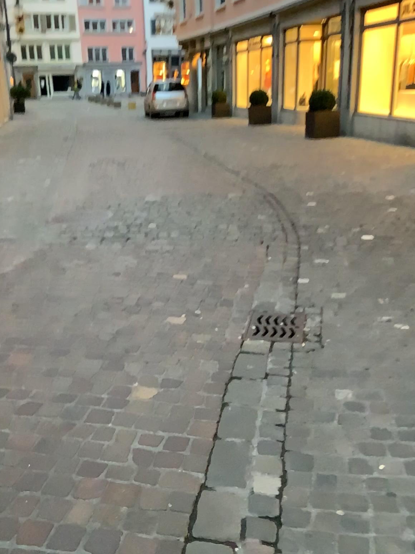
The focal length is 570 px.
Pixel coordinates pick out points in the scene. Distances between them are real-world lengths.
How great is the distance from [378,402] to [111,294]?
194 cm

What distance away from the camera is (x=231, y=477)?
1994 millimetres

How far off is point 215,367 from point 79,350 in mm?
726

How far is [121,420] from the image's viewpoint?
2317 mm

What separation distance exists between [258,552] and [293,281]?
252 centimetres

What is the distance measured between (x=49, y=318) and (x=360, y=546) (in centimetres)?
225

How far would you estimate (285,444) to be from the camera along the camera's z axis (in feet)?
7.15

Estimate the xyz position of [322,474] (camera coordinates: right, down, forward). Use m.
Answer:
(0.40, 0.69, 2.00)

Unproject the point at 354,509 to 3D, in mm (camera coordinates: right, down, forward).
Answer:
(470, 741, 1822)

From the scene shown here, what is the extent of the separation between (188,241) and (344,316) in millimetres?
1772

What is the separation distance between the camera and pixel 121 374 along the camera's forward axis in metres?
2.69

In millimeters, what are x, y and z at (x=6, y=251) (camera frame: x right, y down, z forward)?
(-1674, -209, 4690)

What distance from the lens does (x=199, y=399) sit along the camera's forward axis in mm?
2487

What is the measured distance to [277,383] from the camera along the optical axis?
2644 millimetres

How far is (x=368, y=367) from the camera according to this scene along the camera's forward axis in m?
2.75

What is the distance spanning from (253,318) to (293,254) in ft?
4.18

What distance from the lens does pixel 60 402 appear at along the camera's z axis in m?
2.45

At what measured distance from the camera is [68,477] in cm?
197
